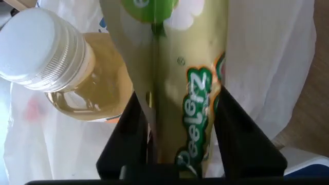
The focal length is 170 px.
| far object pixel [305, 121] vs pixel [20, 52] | Pixel [305, 121] |
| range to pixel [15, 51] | 70 millimetres |
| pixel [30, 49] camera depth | 70 millimetres |
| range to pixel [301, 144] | 176 millimetres |
